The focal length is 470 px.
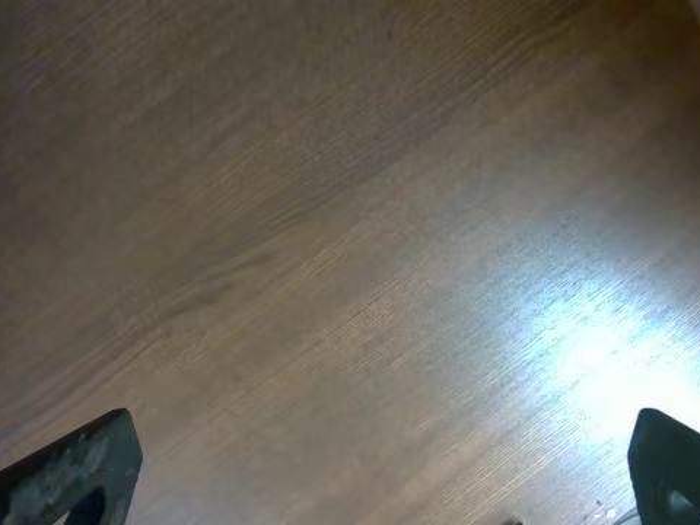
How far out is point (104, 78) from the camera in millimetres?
341

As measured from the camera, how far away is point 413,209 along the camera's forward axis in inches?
14.27

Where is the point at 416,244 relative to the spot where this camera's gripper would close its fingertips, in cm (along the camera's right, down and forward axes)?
(4.5, -4.9, 27.2)

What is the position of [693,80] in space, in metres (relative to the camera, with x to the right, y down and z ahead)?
(0.277, -0.147, 0.356)

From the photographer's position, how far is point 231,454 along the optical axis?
388mm

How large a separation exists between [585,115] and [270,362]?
31.5cm

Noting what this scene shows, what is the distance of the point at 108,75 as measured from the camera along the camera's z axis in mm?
341

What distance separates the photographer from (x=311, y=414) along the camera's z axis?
15.19 inches

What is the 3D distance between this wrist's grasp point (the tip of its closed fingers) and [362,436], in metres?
0.315

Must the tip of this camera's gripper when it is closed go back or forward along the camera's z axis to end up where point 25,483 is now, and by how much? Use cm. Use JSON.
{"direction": "back", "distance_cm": 2.5}

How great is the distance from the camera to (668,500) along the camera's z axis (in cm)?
7.8

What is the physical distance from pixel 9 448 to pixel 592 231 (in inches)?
19.14

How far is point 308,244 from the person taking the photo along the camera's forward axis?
1.195 feet

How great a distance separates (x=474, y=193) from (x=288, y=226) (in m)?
0.146

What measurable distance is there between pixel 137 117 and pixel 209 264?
115mm

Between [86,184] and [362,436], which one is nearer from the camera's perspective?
[86,184]

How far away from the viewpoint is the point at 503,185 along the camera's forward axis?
0.362m

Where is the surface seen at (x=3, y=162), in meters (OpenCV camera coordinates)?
(-0.239, -0.069, 0.347)

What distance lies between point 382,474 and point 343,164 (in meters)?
0.257

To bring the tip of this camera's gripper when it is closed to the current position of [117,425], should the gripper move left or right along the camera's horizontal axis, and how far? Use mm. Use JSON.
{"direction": "left", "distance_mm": 51}

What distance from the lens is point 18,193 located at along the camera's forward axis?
0.351 metres

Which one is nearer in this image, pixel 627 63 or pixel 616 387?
pixel 627 63

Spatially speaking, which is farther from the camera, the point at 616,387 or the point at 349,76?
the point at 616,387

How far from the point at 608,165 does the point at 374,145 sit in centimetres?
19.1

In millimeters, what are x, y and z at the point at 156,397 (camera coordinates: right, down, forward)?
(-148, 104, 378)
